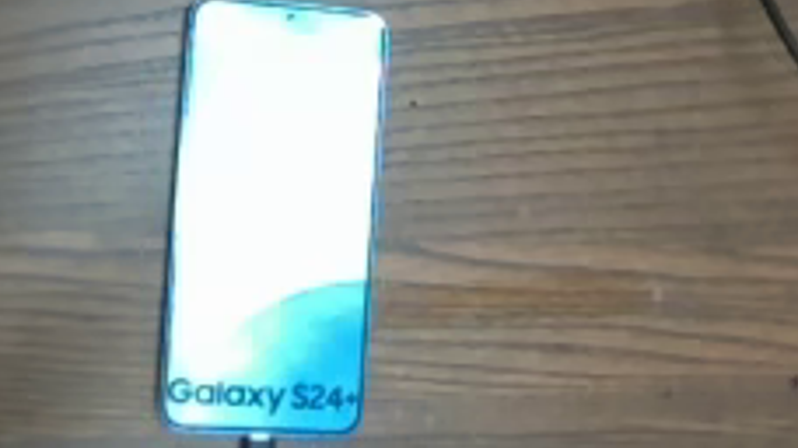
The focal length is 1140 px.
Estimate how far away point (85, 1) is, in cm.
41.7
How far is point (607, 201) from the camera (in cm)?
45.3
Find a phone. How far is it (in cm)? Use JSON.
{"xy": [278, 152], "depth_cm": 42.0}
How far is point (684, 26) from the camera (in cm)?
46.5
